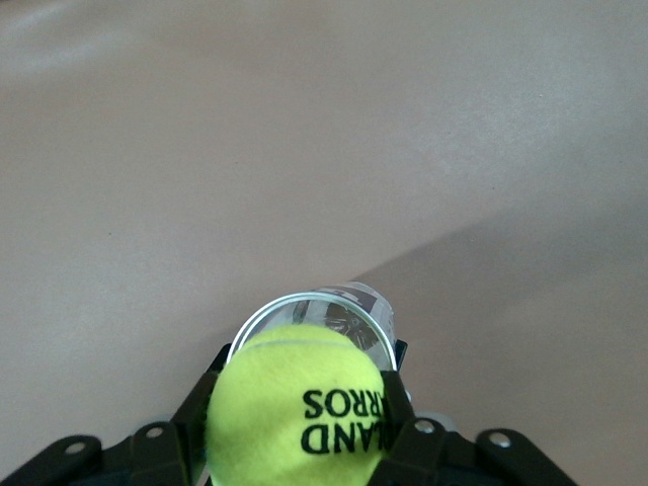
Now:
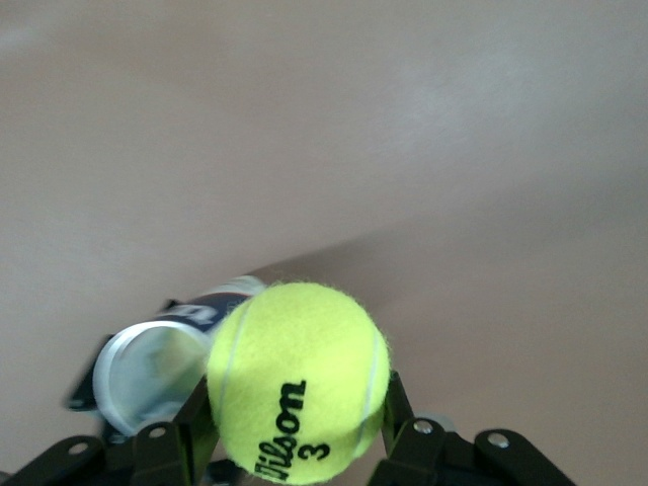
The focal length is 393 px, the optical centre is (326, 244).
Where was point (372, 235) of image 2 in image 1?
[510, 241]
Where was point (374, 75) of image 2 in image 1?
[508, 58]
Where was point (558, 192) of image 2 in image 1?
out of view
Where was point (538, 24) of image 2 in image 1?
out of view
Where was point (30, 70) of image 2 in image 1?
[129, 72]
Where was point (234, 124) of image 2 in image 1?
[348, 118]
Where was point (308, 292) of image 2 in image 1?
moved
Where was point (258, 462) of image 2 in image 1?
moved
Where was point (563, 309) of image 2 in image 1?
out of view
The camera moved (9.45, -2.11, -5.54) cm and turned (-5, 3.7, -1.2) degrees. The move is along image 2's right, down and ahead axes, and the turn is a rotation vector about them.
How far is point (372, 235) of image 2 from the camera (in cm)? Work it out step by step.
In image 1: (510, 241)
Lens distortion: small
Corrected for the turn = (510, 241) rotated by (5, -3.7, 1.2) degrees = (481, 211)
Parallax in x = 481 − 372 = 109 px
Pixels from centre = 481 − 326 = 155 px
Depth = (focal length × move right − pixels from centre × move ahead) / parallax = (393 × 9.45 − 155 × (-5.54)) / 109 = (3713.85 − (-858.7)) / 109 = 4572.55 / 109 = 42.0 cm
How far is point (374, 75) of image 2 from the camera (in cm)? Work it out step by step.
In image 1: (508, 58)
Lens distortion: small
Corrected for the turn = (508, 58) rotated by (5, -3.7, 1.2) degrees = (490, 24)
Parallax in x = 490 − 374 = 116 px
Pixels from centre = 490 − 326 = 164 px
Depth = (focal length × move right − pixels from centre × move ahead) / parallax = (393 × 9.45 − 164 × (-5.54)) / 116 = (3713.85 − (-908.56)) / 116 = 4622.41 / 116 = 39.8 cm
